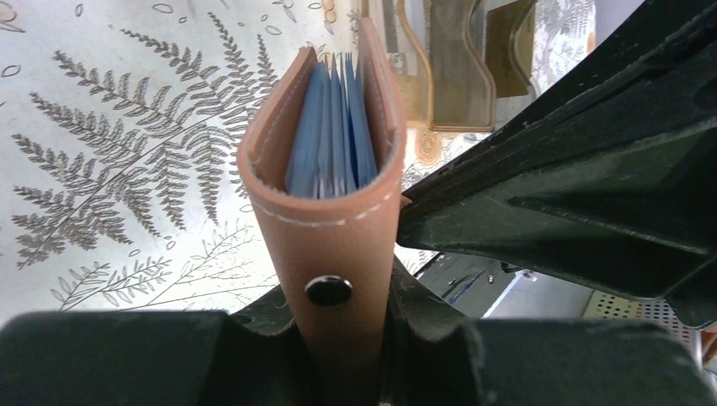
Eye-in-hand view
How do the spot at (145, 238) and the card holder at (337, 227) compare, which is closer to the camera?
1) the card holder at (337, 227) 2) the spot at (145, 238)
-> 1)
farther from camera: the spot at (646, 97) or the spot at (273, 242)?
1) the spot at (273, 242) 2) the spot at (646, 97)
-> 2)
what depth is the spot at (579, 205) at
1) 9.5 cm 2) 14.7 cm 3) 22.8 cm 4) 6.1 cm
-> 1)
what depth is the spot at (183, 260) at
1) 10.2 cm 2) 19.5 cm 3) 37.2 cm
-> 2)
